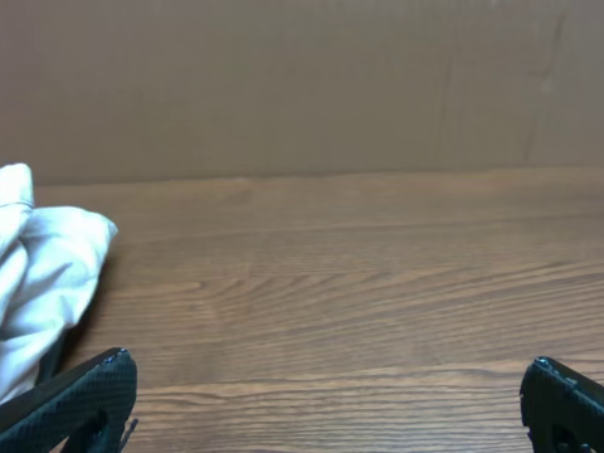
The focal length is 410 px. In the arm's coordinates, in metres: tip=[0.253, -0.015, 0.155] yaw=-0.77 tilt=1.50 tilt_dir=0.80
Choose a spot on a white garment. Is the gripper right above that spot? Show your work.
White garment: pixel (16, 253)
Where the gripper would land: below the image
Offset right in the image: about -0.227 m
Offset up in the image: about 0.178 m
Image right, in the arm's axes = (cos(yaw), sin(yaw)) = (cos(-0.77), sin(-0.77)) = (0.718, -0.696)
Image up, in the arm's axes = (-sin(yaw), cos(yaw)) = (0.696, 0.718)
Move = offset right * image right + offset up * image up = -0.227 * (0.718, -0.696) + 0.178 * (0.696, 0.718) = (-0.039, 0.286) m
Goal = tip + move = (0.253, -0.015) + (-0.039, 0.286) = (0.214, 0.271) m
Distance to move = sqrt((-0.039)^2 + 0.286^2) = 0.289 m
Lined up (within 0.02 m)? 0.289 >= 0.02, so no
